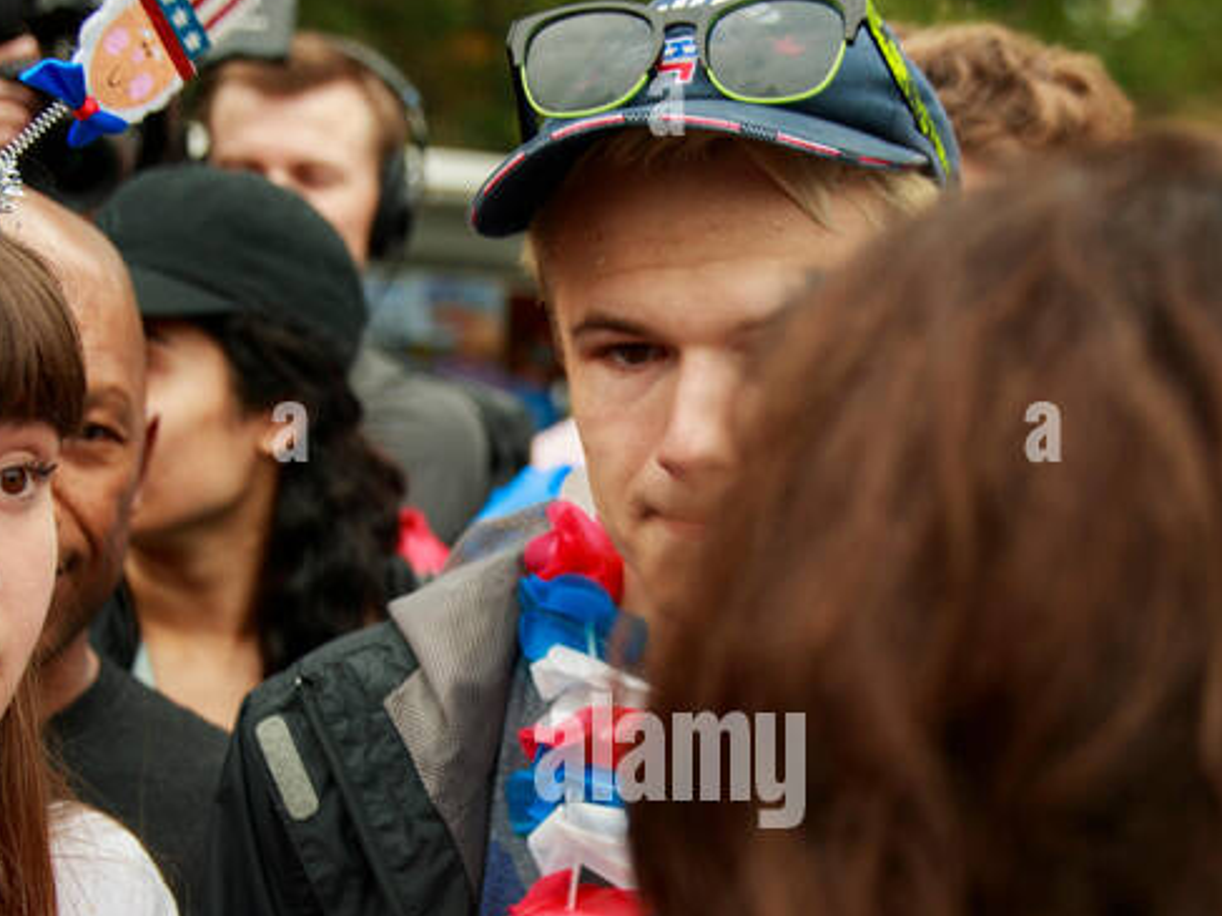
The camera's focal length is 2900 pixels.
distance the sunglasses on cap located at (706, 51) to the headphones located at (397, 156) ... 1271 mm
the sunglasses on cap depth ... 985 mm
nearer to lens (pixel (294, 854) / the headphones) ... pixel (294, 854)
pixel (927, 633) distance to camera ... 604 mm
